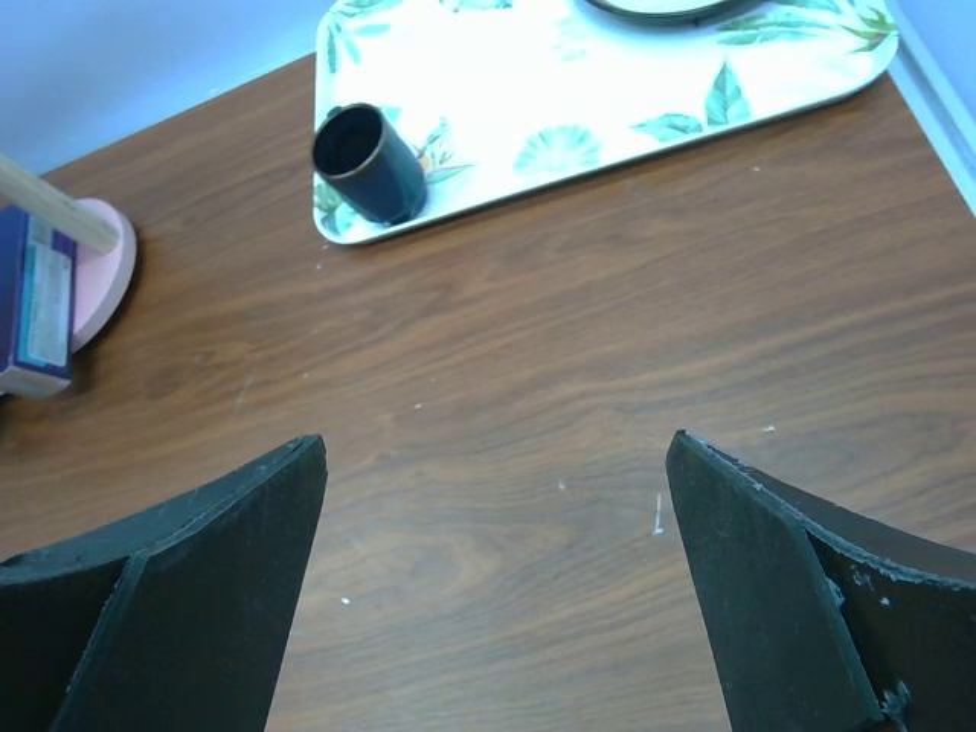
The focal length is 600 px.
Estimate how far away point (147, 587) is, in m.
0.077
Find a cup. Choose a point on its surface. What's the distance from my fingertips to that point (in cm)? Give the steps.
Where the fingertips would meet: at (494, 447), depth: about 14.9 cm
Cup: at (363, 182), depth: about 42.6 cm
Forward = object depth - fingertip depth = 42.6 - 14.9 = 27.7 cm
Right of the fingertips: about -9.6 cm
Down from the fingertips: about -15.5 cm
Distance = sqrt(forward^2 + right^2 + down^2) = sqrt(27.7^2 + (-9.6)^2 + (-15.5)^2) = 33.2 cm
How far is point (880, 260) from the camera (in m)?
0.364
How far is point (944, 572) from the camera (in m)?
0.063
